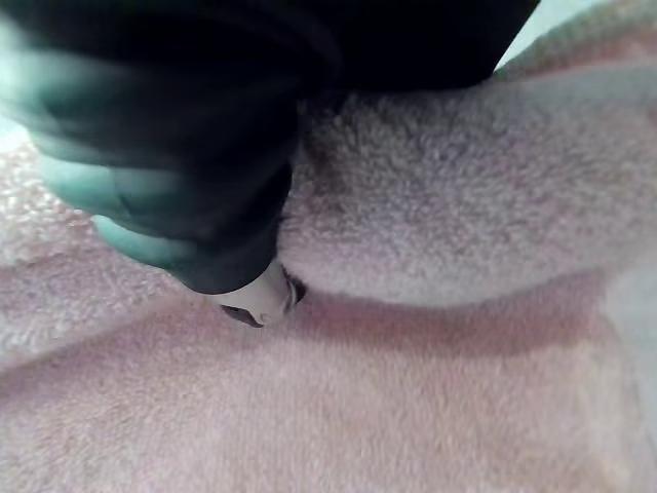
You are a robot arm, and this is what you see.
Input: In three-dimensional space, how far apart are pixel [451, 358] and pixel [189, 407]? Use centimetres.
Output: 10.3 cm
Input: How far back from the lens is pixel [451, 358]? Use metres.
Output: 0.127 m
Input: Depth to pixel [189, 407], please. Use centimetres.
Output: 11.1 cm
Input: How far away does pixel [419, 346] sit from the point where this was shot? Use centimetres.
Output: 12.4 cm
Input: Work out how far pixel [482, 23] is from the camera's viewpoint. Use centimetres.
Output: 8.2 cm
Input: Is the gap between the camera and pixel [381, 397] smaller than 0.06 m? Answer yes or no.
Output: no
